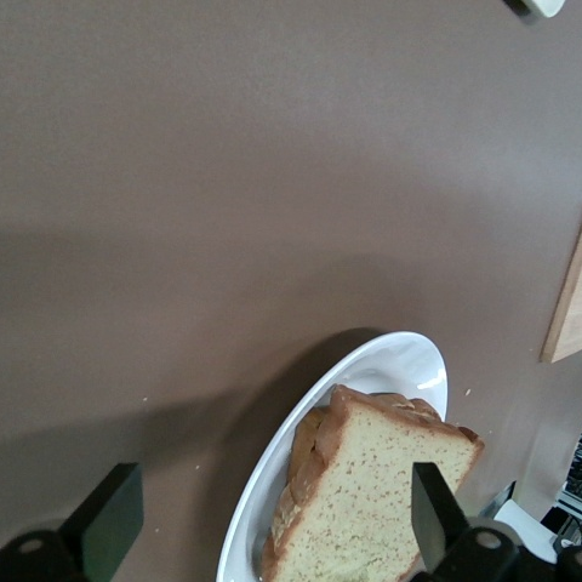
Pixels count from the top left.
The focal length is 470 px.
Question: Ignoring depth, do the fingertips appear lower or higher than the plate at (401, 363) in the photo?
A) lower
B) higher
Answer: A)

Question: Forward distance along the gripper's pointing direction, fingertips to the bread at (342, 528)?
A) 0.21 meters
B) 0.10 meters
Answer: B)

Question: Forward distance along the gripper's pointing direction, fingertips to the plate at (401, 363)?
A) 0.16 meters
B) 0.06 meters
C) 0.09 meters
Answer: A)

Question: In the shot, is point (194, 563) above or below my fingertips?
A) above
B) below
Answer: B)

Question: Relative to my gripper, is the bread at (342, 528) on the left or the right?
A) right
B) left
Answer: A)

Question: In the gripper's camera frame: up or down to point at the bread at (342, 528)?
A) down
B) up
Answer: A)

